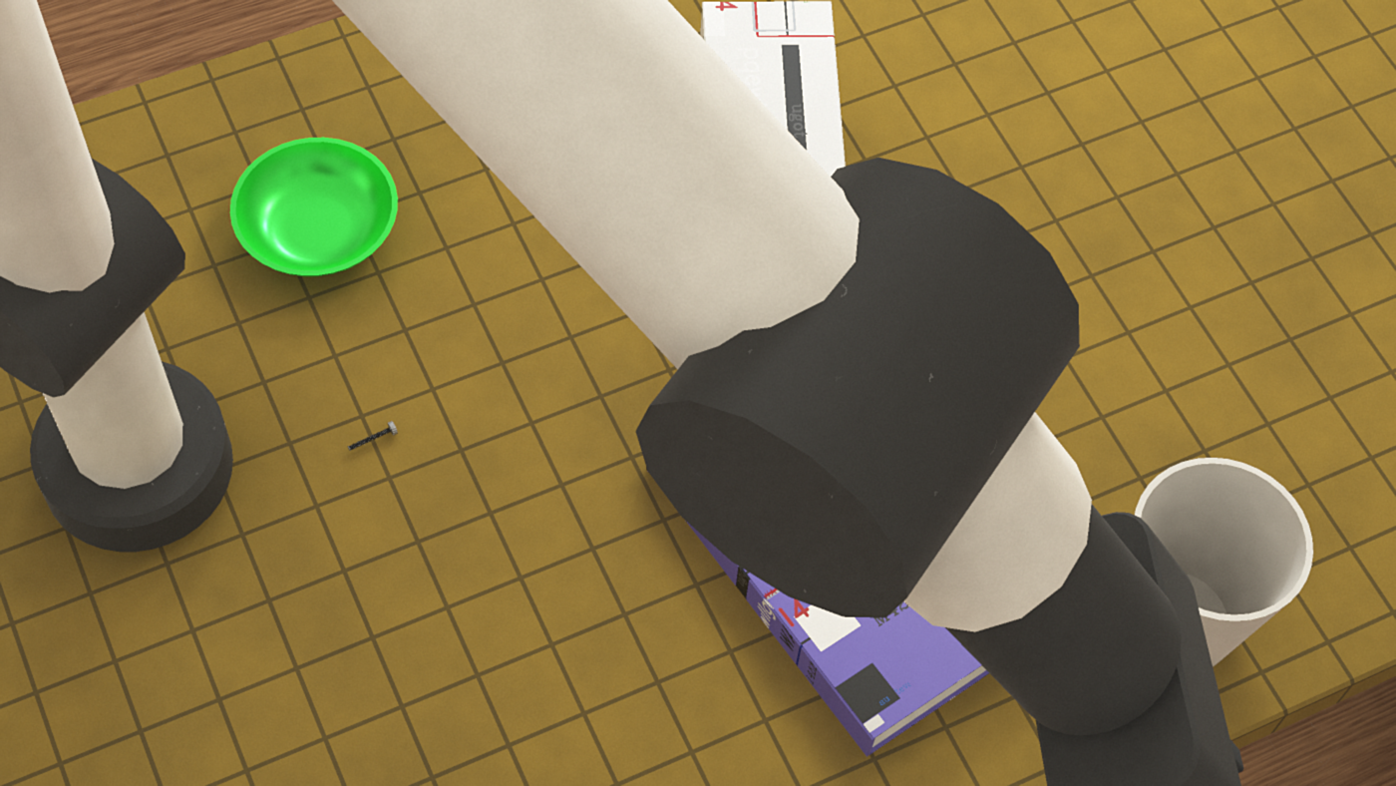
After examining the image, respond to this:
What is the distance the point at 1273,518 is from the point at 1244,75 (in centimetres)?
33.8

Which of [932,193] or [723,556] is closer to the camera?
[932,193]

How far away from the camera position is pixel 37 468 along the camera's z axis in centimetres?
107.3

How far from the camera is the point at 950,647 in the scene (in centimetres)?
105.6

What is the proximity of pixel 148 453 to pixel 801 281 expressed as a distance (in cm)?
64.2

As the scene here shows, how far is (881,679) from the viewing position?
1.047 m

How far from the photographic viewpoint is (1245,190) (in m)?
1.225

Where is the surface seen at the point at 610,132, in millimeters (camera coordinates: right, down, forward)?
(-19, -57, 476)

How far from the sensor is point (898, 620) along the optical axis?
41.81 inches

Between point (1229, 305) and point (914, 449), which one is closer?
point (914, 449)

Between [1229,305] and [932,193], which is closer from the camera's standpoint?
[932,193]

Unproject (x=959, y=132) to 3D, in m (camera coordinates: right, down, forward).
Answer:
(0.148, -0.147, 1.236)

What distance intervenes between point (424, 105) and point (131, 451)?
0.293 metres

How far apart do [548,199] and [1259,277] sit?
2.579 feet

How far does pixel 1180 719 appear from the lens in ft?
1.905

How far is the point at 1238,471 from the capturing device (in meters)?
1.028

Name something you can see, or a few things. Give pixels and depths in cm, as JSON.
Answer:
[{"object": "bolt", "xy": [376, 435], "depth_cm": 112.2}, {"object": "cup", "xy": [1230, 543], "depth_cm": 106.8}]

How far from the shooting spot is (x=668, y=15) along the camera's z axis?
1.604 ft
